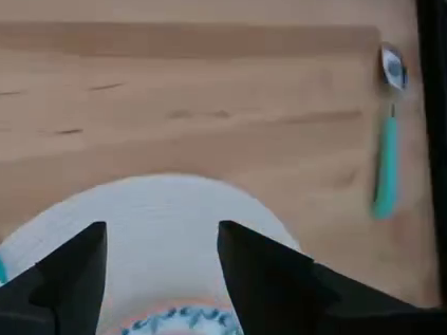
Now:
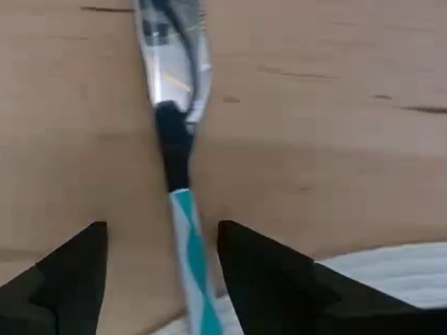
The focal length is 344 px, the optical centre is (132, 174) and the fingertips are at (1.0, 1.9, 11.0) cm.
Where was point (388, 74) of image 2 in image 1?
[41, 121]
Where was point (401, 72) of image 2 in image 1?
[46, 119]
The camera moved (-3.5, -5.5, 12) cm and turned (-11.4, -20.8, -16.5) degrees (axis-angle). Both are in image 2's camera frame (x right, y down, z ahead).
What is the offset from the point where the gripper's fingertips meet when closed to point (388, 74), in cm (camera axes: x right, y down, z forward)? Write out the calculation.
Match in image 1: (41, 121)
Lens distortion: small
Without the rotation = (41, 121) rotated by (11.4, 20.8, 16.5) degrees = (195, 43)
Parallax in x = 195 - 388 = -193 px
Pixels from centre = 195 - 132 = 63 px
Depth = (focal length · move right - pixels from centre · move ahead) / parallax = (344 · (-3.5) - 63 · 12) / (-193) = (-1204 - 756) / (-193) = -1960 / (-193) = 10.2 cm
Right of the camera = (x - centre x) · depth / focal length = (388 - 132) · 10.2 / 344 = 7.6 cm
Down from the camera = (y - centre y) · depth / focal length = (74 - 174) · 10.2 / 344 = -3.0 cm
Offset = (right, down, depth) - fingertips = (7.6, -3.0, 10.2) - (1.0, 1.9, 11.0) = (6.6, -4.9, -0.8) cm
Would the fingertips close on that exact spot? no
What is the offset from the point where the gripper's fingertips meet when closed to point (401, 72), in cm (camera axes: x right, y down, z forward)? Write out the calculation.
Match in image 1: (46, 119)
Lens distortion: small
Without the rotation = (46, 119) rotated by (11.4, 20.8, 16.5) degrees = (200, 42)
Parallax in x = 200 - 401 = -201 px
Pixels from centre = 200 - 132 = 68 px
Depth = (focal length · move right - pixels from centre · move ahead) / parallax = (344 · (-3.5) - 68 · 12) / (-201) = (-1204 - 816) / (-201) = -2020 / (-201) = 10.0 cm
Right of the camera = (x - centre x) · depth / focal length = (401 - 132) · 10.0 / 344 = 7.8 cm
Down from the camera = (y - centre y) · depth / focal length = (72 - 174) · 10.0 / 344 = -3.0 cm
Offset = (right, down, depth) - fingertips = (7.8, -3.0, 10.0) - (1.0, 1.9, 11.0) = (6.8, -4.9, -1.0) cm
Would the fingertips close on that exact spot? no
